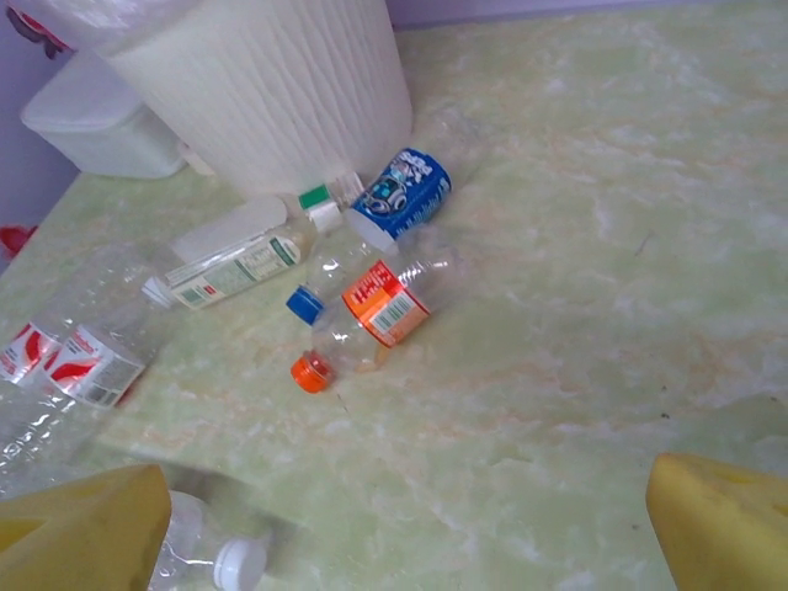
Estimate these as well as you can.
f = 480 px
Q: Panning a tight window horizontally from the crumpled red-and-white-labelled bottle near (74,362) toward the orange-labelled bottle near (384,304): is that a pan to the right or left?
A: right
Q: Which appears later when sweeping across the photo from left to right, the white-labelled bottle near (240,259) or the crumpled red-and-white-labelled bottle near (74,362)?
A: the white-labelled bottle
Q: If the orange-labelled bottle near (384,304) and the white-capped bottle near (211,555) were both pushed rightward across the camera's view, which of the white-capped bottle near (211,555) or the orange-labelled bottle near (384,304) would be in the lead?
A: the orange-labelled bottle
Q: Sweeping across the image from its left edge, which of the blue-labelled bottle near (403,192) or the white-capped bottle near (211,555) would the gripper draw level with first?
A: the white-capped bottle
